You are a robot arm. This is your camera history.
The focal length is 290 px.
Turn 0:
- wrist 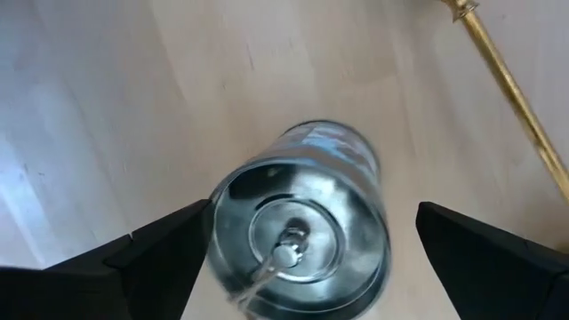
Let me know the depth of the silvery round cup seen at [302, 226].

4.3 inches

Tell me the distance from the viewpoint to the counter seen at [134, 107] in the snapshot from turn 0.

8.4 inches

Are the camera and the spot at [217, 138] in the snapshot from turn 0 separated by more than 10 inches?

no

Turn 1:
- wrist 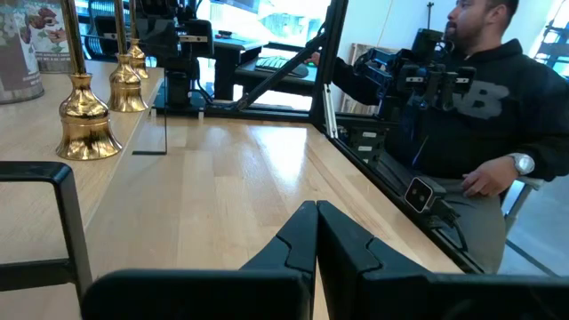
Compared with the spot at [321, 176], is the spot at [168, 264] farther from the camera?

no

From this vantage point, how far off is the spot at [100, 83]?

12.5 inches

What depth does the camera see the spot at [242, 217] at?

15.0 inches

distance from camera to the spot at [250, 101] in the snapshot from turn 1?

29.1 inches

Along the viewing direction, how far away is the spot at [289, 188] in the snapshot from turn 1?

18.3 inches

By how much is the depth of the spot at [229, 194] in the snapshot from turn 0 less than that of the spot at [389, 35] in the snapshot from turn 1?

125.8 inches

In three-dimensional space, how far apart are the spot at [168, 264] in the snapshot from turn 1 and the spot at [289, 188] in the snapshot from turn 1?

8.8 inches

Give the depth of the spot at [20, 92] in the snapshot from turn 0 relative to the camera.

9.4 inches

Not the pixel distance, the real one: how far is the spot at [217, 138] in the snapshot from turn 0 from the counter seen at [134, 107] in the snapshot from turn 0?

2.8 inches

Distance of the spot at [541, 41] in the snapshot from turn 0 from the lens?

5.7 inches

